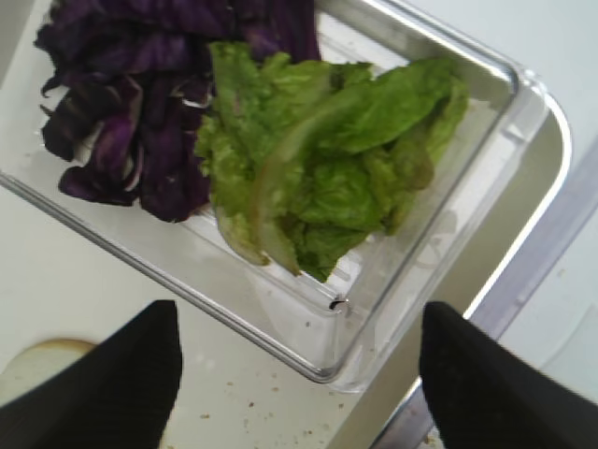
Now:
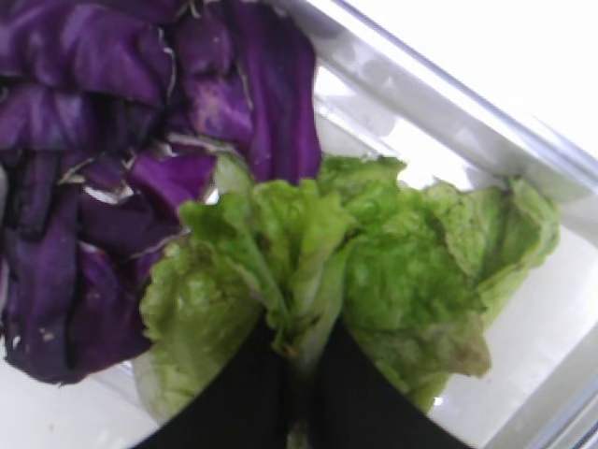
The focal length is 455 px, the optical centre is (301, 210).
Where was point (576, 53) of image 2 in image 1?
out of view
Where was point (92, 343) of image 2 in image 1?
[194, 184]
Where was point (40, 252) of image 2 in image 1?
[161, 136]
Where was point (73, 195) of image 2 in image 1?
[178, 104]
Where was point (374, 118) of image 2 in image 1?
[353, 40]
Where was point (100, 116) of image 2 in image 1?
[193, 50]
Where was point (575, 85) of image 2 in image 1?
[477, 8]
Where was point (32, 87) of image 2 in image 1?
[156, 33]
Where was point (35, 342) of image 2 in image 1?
[164, 185]
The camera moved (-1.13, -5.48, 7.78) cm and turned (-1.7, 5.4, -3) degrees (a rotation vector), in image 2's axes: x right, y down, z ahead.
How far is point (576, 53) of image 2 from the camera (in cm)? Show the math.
Same point in image 1: out of view, so can't triangulate
Estimated depth ≈ 11.9 cm
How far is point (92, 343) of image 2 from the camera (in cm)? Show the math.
Same point in image 1: (194, 184)
Lens distortion: small
Corrected for the turn = (194, 184) rotated by (1.7, -5.4, 3) degrees = (149, 163)
Parallax in y = 163 − 343 = -180 px
Pixels from centre = 163 − 210 = -47 px
Depth = (focal length × move down − pixels from centre × move ahead) ÷ parallax = (455 × (-5.48) − (-47) × 7.78) ÷ (-180) = (-2493.4 − (-365.66)) ÷ (-180) = -2127.74 ÷ (-180) = 11.8 cm
